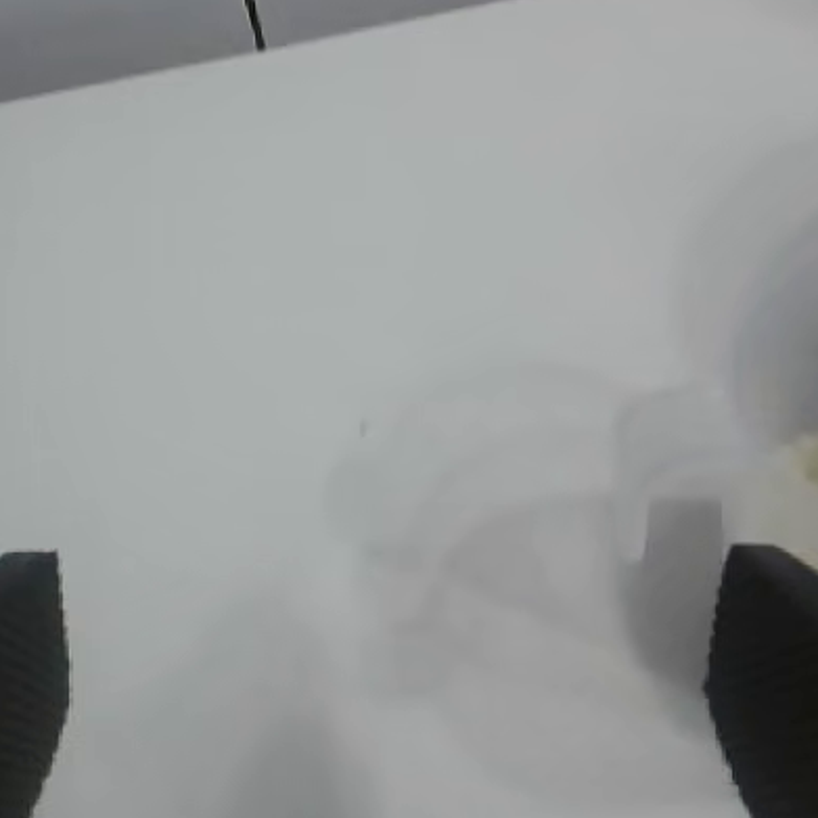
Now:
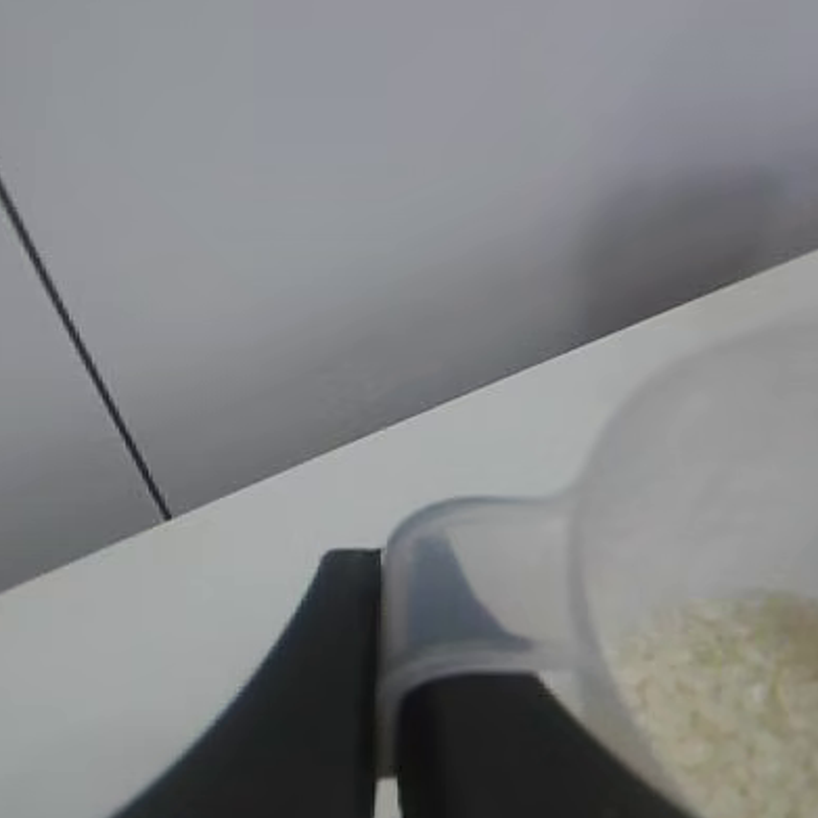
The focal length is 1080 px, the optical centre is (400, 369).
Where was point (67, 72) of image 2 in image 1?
out of view
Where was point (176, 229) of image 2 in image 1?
out of view
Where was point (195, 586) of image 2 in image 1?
[274, 60]
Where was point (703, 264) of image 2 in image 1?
out of view
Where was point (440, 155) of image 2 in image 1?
out of view
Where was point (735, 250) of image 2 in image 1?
out of view
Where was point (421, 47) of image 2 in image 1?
out of view
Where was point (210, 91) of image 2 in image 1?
out of view
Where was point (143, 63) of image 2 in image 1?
out of view
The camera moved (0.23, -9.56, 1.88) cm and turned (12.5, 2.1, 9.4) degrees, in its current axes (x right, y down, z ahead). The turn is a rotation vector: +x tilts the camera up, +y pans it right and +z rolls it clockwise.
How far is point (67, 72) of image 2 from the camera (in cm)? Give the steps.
In image 1: out of view, so can't triangulate
Depth by eye: about 38.9 cm
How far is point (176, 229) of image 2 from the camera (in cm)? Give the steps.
In image 1: out of view, so can't triangulate
Depth by eye: about 43.4 cm
